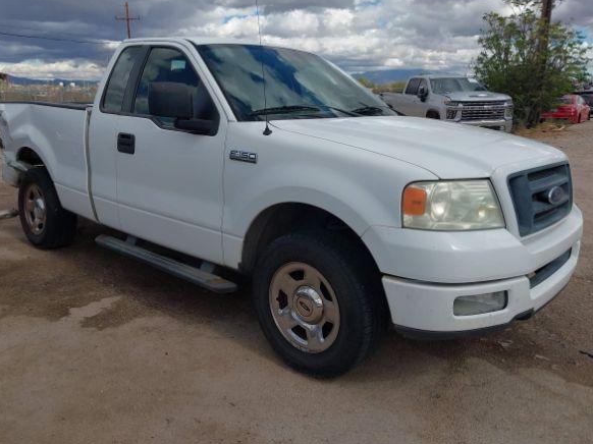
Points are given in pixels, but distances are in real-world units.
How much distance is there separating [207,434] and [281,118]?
1.89 meters

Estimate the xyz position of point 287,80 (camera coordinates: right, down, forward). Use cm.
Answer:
(-6, -98, 409)

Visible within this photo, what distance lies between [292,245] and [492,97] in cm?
1425

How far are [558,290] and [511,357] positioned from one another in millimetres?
576

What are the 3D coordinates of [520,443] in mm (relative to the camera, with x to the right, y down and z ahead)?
(1059, 1050, 2823)

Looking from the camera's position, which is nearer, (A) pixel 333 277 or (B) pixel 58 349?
(A) pixel 333 277

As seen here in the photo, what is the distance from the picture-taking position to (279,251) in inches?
132

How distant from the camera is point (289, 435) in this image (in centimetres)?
286

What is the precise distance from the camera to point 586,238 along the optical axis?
6286mm

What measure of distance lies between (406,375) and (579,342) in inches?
51.9

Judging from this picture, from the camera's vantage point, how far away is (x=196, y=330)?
4035 millimetres

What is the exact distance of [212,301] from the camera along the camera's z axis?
4597 millimetres

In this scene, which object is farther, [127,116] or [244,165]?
[127,116]

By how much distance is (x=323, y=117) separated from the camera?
384 cm

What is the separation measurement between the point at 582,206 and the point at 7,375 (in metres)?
7.08

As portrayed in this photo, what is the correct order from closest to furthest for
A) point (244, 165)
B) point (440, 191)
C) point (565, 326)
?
1. point (440, 191)
2. point (244, 165)
3. point (565, 326)

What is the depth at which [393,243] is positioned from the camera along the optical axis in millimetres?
2843

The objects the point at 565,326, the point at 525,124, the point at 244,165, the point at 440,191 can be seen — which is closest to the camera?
the point at 440,191

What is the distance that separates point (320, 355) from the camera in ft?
10.8

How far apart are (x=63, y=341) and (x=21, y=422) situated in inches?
36.6

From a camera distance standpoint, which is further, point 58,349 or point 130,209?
point 130,209

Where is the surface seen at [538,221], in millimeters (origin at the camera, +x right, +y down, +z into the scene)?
(1295, -3, 3181)

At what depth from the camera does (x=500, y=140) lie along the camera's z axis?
11.8ft
